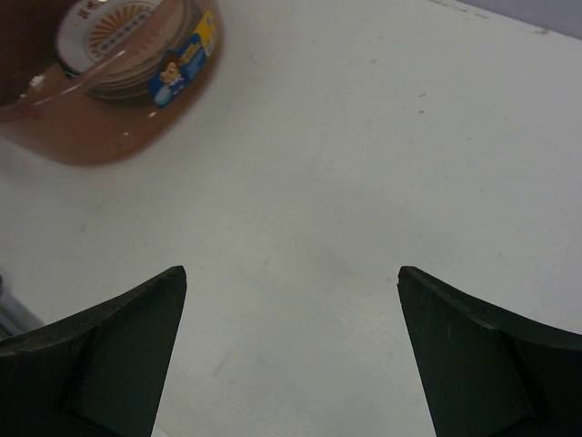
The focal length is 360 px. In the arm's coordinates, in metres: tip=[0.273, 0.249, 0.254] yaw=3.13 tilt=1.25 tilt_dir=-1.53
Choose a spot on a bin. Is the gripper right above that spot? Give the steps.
Bin: pixel (91, 127)
Where the gripper would land: (333, 336)
Gap right in the picture ≈ -0.270 m
Gap up in the picture ≈ 0.235 m
Picture right, in the arm's axes = (cos(yaw), sin(yaw)) = (cos(3.13), sin(3.13)) = (-1.000, 0.012)
Picture up, in the arm's axes = (-sin(yaw), cos(yaw)) = (-0.012, -1.000)
Move = gap right * picture right + gap up * picture up = -0.270 * (-1.000, 0.012) + 0.235 * (-0.012, -1.000) = (0.267, -0.238) m
New position = tip + move = (0.273, 0.249) + (0.267, -0.238) = (0.540, 0.011) m
Distance to move = sqrt(0.267^2 + (-0.238)^2) = 0.358 m
Lined up (within 0.02 m)? 0.358 >= 0.02, so no
